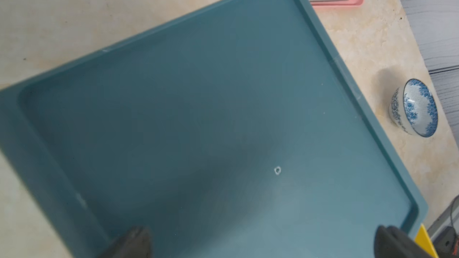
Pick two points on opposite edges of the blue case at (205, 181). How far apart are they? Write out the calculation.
Actual size ≈ 17.9 cm
Edges: (75, 257), (360, 92)
Size in pixels = √((360 - 75)² + (257 - 92)²) = 329 px
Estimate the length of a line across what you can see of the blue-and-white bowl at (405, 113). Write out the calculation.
Actual size ≈ 12.0 cm
Edges: (398, 87), (432, 135)
Size in pixels = √((432 - 398)² + (135 - 87)²) = 59 px
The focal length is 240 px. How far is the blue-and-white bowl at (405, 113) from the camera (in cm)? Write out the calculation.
Distance from the camera = focal length · actual size / size in pixels = 240 · 12.0 / 59 = 48.8 cm
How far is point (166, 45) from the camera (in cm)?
12.7
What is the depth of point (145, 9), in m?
0.350
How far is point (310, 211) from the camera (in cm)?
14.4
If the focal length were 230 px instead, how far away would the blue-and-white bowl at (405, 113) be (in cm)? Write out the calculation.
Distance from the camera = focal length · actual size / size in pixels = 230 · 12.0 / 59 = 46.8 cm
